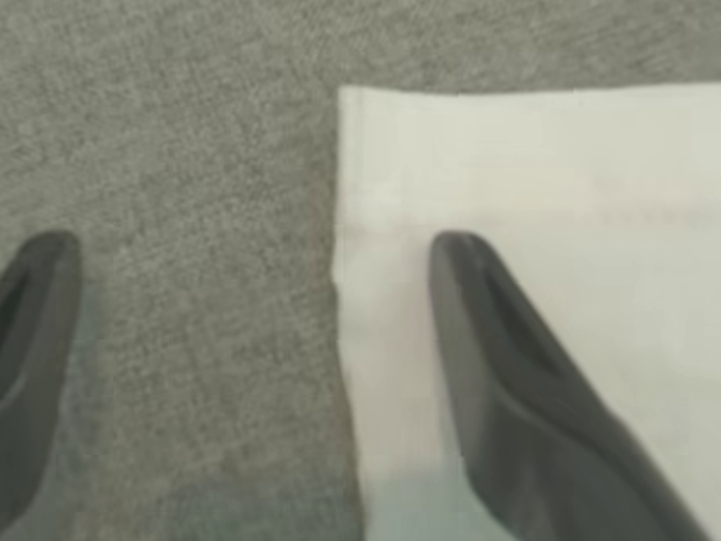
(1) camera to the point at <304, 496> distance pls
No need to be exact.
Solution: Approx. 10 centimetres.
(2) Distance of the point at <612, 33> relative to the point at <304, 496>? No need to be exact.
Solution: Approx. 7 centimetres.
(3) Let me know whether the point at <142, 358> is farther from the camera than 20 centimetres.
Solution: No.
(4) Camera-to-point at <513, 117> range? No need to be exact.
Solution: Approx. 11 centimetres.
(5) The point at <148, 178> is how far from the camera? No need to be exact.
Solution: Approx. 11 centimetres.
